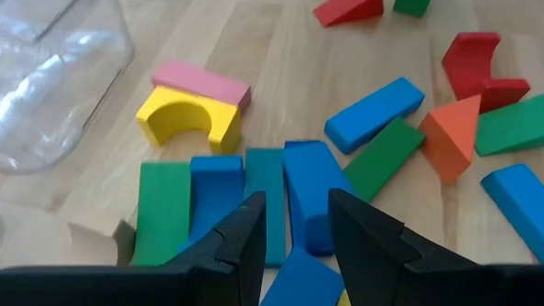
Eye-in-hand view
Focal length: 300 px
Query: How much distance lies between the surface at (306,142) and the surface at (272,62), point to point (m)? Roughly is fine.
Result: 0.09 m
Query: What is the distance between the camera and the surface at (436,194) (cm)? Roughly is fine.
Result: 19 cm
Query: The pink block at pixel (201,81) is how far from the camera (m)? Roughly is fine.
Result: 0.22 m
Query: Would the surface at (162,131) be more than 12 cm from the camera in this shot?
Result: Yes
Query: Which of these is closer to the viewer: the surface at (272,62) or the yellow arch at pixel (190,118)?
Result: The yellow arch at pixel (190,118)
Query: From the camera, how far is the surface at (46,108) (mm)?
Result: 221 mm
